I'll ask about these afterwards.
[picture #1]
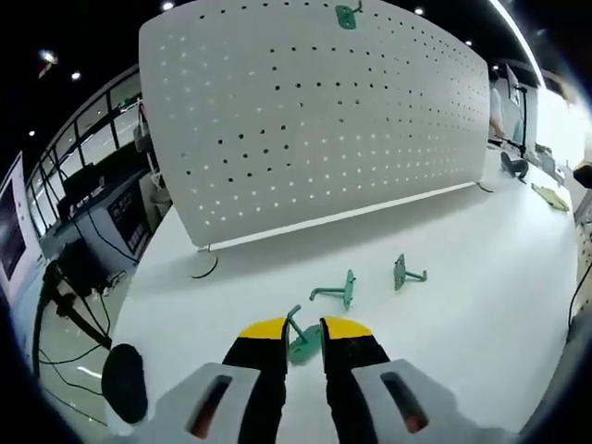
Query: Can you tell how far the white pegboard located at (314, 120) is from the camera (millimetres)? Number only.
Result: 220
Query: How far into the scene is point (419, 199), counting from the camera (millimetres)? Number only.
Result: 334
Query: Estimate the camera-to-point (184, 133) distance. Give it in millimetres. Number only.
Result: 186
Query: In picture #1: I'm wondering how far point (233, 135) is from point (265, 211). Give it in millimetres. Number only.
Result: 116
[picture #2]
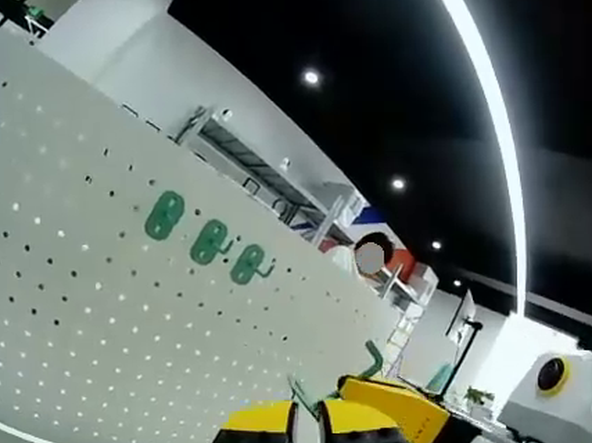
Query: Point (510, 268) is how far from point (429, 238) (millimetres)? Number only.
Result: 1515
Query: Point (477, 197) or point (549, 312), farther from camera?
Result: point (549, 312)
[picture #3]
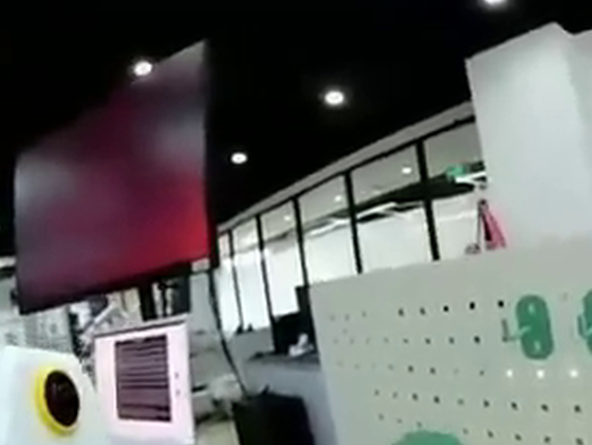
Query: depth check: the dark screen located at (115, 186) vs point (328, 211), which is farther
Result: point (328, 211)
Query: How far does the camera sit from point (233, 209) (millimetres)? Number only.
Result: 6451
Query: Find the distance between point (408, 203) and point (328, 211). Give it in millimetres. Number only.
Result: 1268
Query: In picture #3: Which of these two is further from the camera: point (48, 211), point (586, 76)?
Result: point (586, 76)
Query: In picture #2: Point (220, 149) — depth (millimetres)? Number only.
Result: 2631
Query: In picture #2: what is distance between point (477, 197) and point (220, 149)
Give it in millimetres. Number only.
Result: 2880
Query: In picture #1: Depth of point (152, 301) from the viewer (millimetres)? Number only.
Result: 202
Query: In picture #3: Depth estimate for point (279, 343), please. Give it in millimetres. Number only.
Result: 3010
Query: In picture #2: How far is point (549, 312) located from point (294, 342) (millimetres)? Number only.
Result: 5782
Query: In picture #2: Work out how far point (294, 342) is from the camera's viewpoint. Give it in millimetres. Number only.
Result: 360
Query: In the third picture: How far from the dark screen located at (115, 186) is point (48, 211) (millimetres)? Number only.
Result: 227
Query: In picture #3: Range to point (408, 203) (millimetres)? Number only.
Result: 4248
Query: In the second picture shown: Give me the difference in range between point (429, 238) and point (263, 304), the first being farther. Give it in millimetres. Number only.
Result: 4291
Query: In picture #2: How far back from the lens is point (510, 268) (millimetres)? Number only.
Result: 3701
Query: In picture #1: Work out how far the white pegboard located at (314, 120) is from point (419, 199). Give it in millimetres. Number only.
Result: 259
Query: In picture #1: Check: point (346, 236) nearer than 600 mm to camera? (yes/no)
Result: Yes
